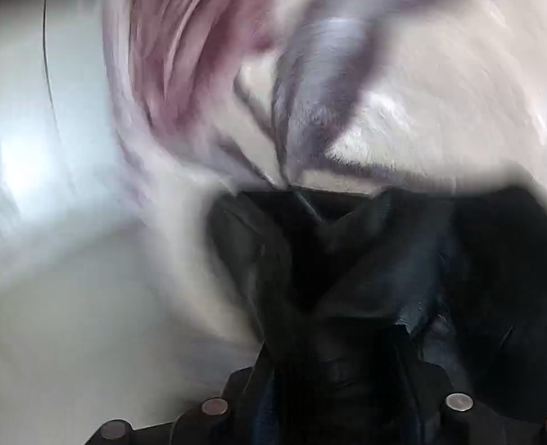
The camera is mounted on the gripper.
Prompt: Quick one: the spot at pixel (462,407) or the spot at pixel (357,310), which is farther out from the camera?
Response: The spot at pixel (357,310) sits farther back.

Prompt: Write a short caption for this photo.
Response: A robot gripper reaches a crumpled black item on pale, flower-patterned fabric.

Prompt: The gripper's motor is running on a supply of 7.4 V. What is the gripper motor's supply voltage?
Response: 7.4 V

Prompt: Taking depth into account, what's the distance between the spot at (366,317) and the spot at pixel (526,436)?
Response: It's about 5.7 cm.

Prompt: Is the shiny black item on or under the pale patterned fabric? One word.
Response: On

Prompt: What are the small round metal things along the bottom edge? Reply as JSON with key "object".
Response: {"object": "screws"}

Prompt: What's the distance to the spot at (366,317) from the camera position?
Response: Looks like 9.6 cm.

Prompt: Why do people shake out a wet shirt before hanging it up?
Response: Shaking it out loosens creases so it dries with fewer wrinkles.

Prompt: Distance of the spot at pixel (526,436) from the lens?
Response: The spot at pixel (526,436) sits about 5.4 cm away.

